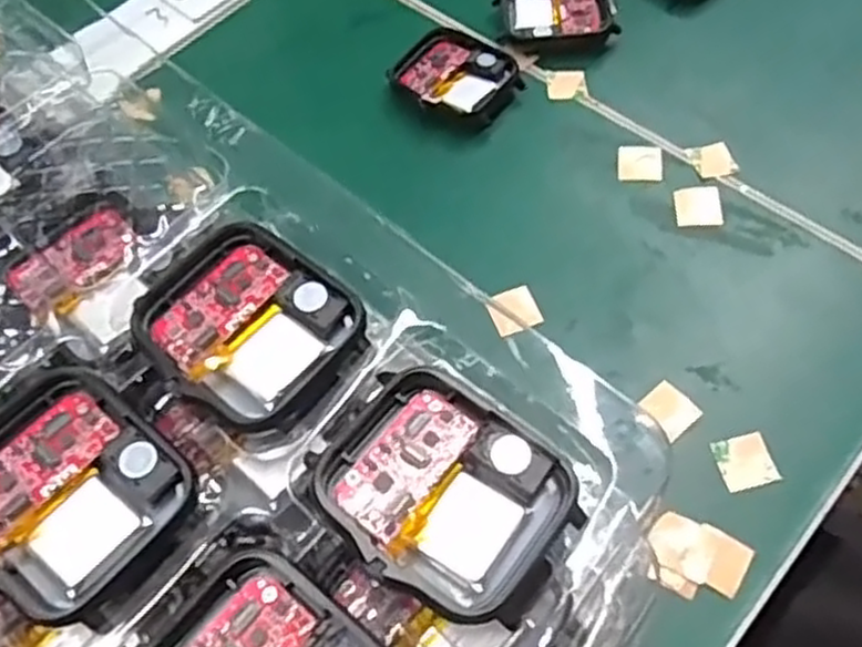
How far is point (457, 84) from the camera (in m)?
0.320
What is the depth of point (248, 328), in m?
0.175
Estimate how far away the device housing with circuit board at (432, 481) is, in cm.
15.9
